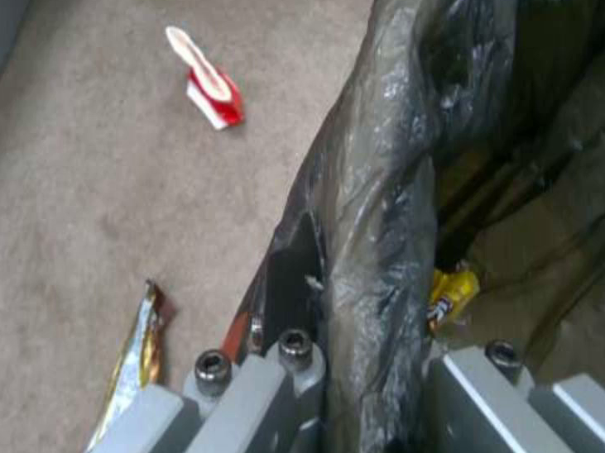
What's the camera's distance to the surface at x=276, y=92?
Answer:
28.5 inches
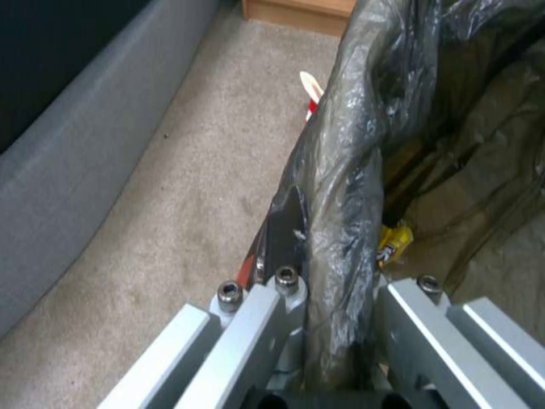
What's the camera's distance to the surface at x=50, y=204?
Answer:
17.7 inches
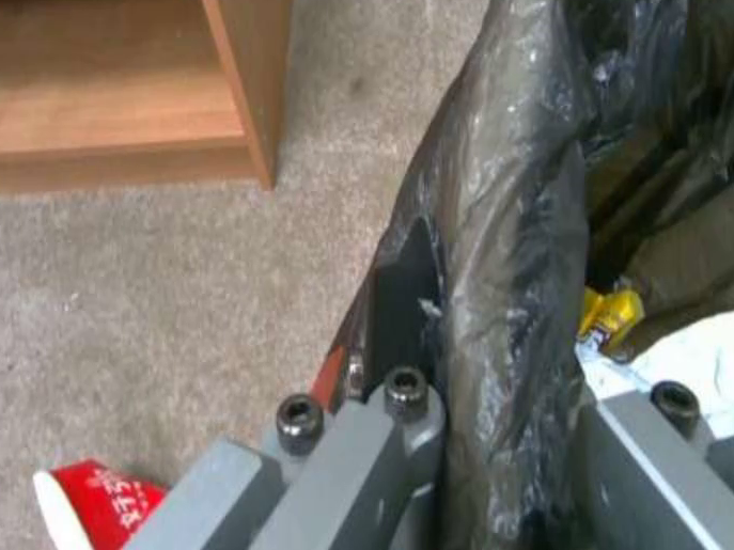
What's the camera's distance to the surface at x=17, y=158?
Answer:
21.9 inches
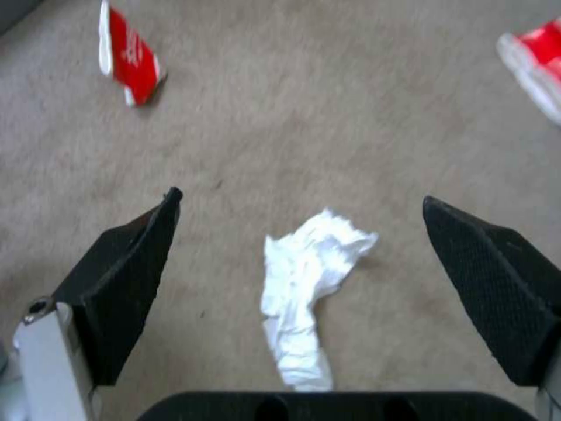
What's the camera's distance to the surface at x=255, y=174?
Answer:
15.9 inches
